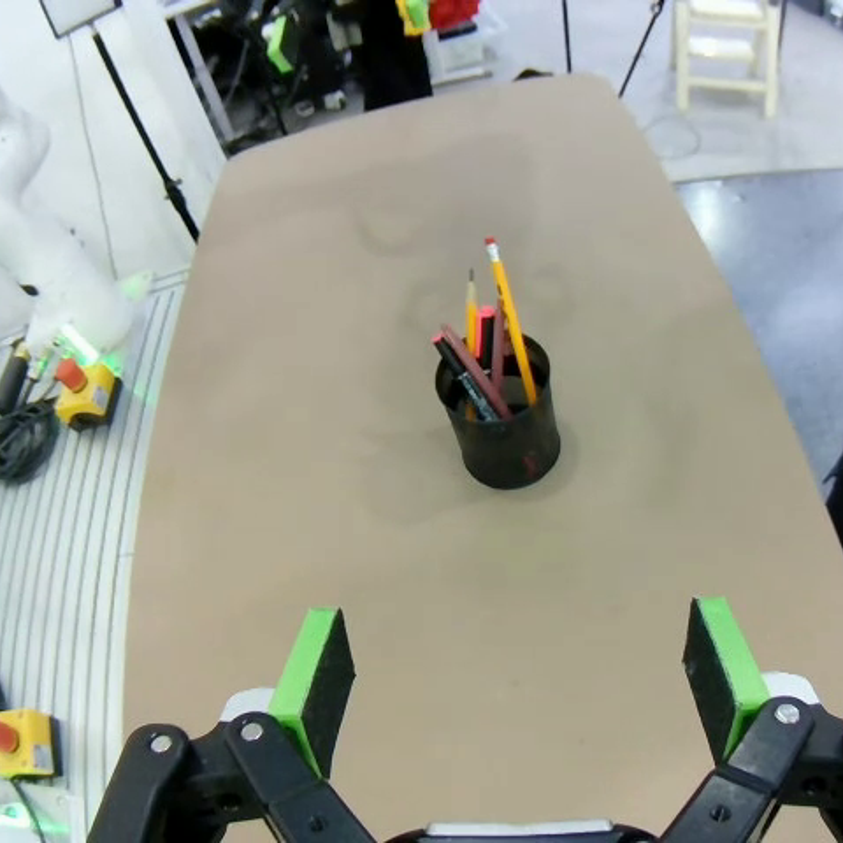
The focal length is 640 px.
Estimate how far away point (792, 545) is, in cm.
44.5
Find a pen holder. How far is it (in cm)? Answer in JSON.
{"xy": [510, 455], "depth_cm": 47.0}
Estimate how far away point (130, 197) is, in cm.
161.7
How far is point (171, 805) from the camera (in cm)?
8.8
